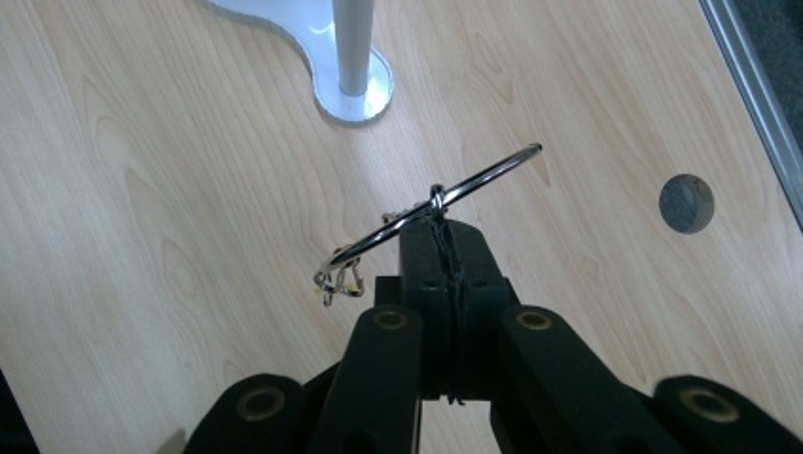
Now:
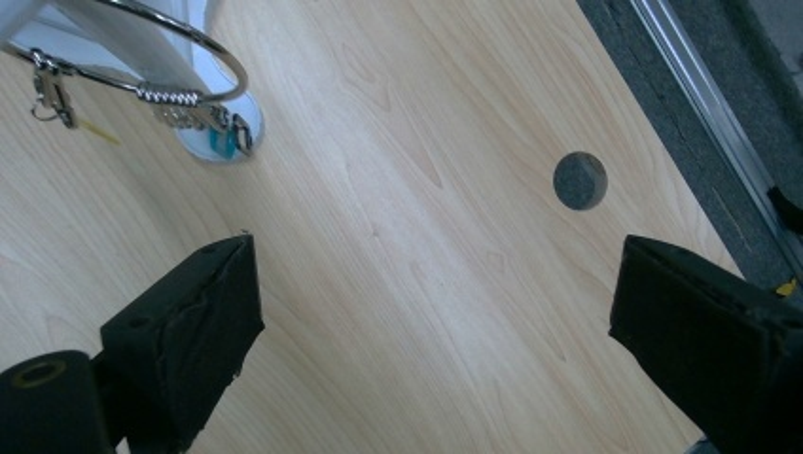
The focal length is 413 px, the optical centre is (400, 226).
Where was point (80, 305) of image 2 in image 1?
[194, 235]
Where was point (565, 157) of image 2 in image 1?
[674, 177]
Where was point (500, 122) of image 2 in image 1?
[616, 131]
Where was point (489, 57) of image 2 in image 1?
[614, 67]
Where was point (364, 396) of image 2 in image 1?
hidden
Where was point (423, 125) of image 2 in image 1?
[540, 122]
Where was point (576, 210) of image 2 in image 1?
[678, 232]
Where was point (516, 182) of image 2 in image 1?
[622, 193]
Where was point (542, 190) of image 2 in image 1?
[647, 205]
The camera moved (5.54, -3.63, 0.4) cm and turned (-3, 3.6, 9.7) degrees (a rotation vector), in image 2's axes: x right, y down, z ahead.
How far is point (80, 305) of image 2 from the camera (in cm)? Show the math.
In image 1: (194, 235)
Lens distortion: small
Without the rotation = (194, 235) rotated by (3, -3.6, -9.7) degrees = (164, 251)
Parallax in x = 164 - 80 = 84 px
Pixels from centre = 164 - 400 = -236 px
Depth = (focal length * move right - pixels from centre * move ahead) / parallax = (413 * 5.54 - (-236) * 0.4) / 84 = (2288.02 - (-94.4)) / 84 = 2382.42 / 84 = 28.4 cm
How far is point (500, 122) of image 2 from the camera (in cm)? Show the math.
In image 1: (616, 131)
Lens distortion: small
Without the rotation = (616, 131) rotated by (3, -3.6, -9.7) degrees = (567, 79)
Parallax in x = 567 - 500 = 67 px
Pixels from centre = 567 - 400 = 167 px
Depth = (focal length * move right - pixels from centre * move ahead) / parallax = (413 * 5.54 - 167 * 0.4) / 67 = (2288.02 - 66.8) / 67 = 2221.22 / 67 = 33.2 cm
